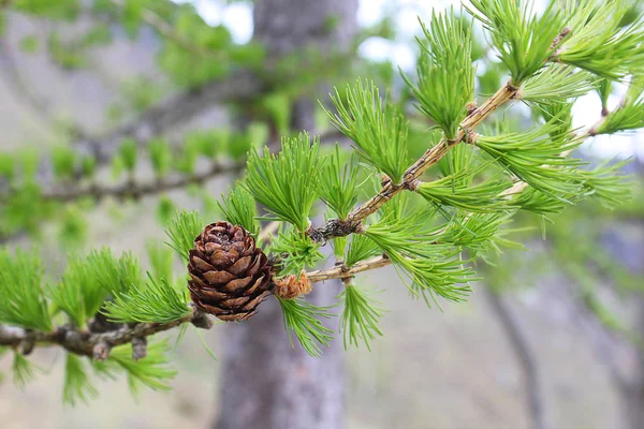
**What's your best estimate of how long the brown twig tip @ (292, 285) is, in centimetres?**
1.2cm.

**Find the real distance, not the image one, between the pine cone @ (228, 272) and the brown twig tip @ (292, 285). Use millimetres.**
24mm.

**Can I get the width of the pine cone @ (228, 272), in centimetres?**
2.5cm.

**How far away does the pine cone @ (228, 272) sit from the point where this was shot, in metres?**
0.193m.

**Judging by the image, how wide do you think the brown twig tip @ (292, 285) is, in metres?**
0.007m.

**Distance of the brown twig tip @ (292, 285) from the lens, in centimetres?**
20.8cm.

